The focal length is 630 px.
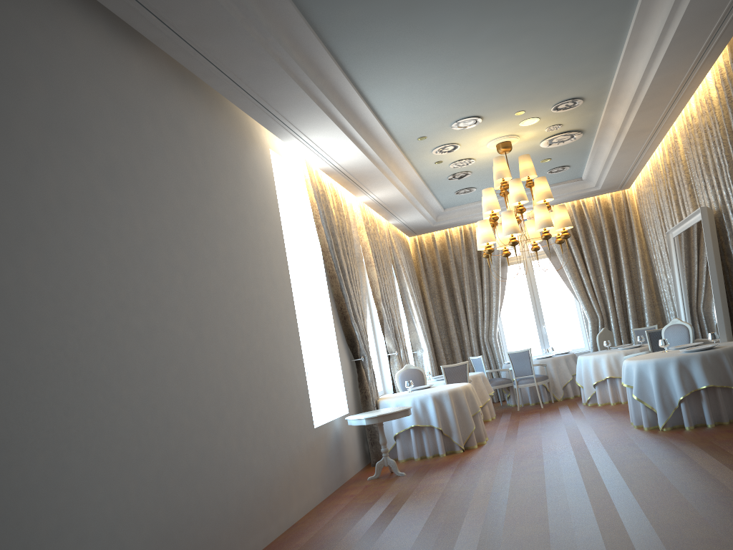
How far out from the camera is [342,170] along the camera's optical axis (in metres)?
8.87

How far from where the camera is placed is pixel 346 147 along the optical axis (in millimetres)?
7962

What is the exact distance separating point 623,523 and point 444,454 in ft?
13.4

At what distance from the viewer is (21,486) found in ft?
10.2

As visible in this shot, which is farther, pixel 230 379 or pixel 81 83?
pixel 230 379

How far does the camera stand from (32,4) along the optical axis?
3.92 m

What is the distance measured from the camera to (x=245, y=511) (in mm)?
5214

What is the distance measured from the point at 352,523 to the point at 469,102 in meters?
5.09

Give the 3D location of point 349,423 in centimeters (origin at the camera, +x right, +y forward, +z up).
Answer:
(-21, 776, -181)

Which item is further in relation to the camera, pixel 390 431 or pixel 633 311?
pixel 633 311

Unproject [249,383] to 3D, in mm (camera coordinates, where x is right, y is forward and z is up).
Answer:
(-1061, 5755, -983)

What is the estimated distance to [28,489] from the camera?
3.15m

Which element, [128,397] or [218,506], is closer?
[128,397]

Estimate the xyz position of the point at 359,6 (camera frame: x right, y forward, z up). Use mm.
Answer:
(-57, 5331, 2257)

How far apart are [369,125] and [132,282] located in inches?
173

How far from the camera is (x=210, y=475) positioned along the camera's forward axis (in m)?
4.81

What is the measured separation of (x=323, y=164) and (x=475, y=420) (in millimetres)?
4095

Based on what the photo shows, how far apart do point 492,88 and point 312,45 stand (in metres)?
2.73

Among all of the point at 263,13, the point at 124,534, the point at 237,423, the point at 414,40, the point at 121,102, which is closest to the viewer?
the point at 124,534

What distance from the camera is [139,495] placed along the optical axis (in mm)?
3963

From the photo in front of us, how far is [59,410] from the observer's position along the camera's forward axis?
3457 millimetres

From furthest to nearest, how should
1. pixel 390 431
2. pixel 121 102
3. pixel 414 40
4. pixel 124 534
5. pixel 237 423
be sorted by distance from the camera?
1. pixel 390 431
2. pixel 414 40
3. pixel 237 423
4. pixel 121 102
5. pixel 124 534

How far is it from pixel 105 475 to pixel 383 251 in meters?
8.46
